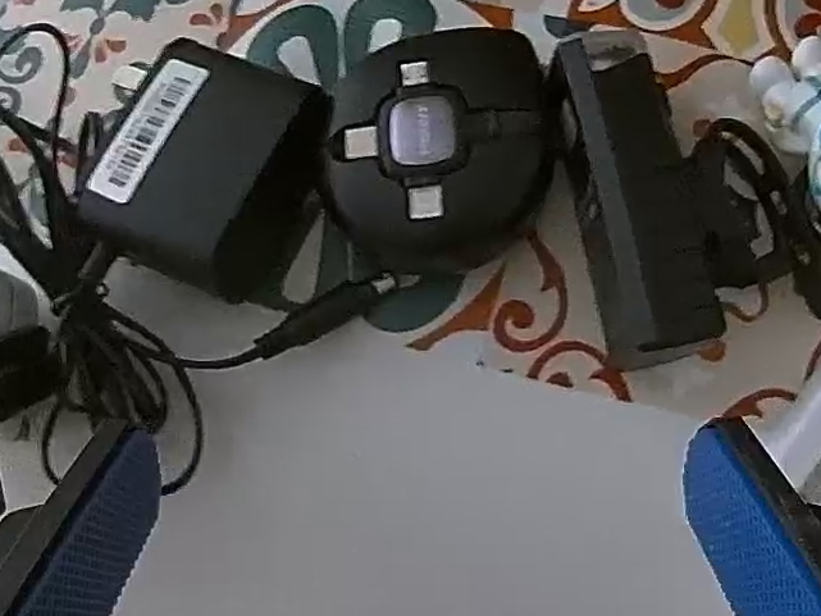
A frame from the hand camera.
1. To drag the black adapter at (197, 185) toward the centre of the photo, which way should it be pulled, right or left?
Right
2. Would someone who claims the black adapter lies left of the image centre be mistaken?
No
